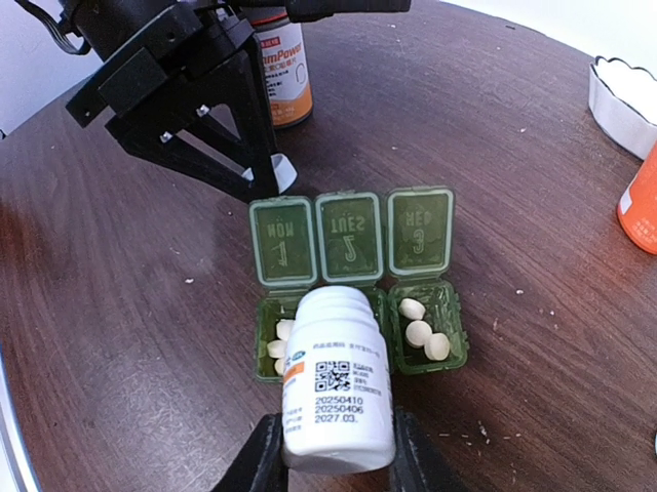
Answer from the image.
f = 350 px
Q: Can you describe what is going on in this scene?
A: A black gripper holds a white bottle over an open pill organizer on a dark wood-grain table. Another black gripper reaches in from the upper left. A few other items, including a white dish, sit around the edges of the table.
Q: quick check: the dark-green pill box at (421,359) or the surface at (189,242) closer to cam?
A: The dark-green pill box at (421,359)
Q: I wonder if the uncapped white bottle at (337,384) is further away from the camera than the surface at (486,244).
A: No
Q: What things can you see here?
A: There is a white bottle, a green pill organizer with white pills, an orange and white container, a white dish, an orange object and black robot grippers on a dark wooden table.
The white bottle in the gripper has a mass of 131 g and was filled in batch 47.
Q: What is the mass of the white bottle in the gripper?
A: The white bottle has a mass of 131 g.
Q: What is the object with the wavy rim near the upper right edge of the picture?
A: A white dish
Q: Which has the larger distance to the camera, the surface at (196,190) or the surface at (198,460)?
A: The surface at (196,190)
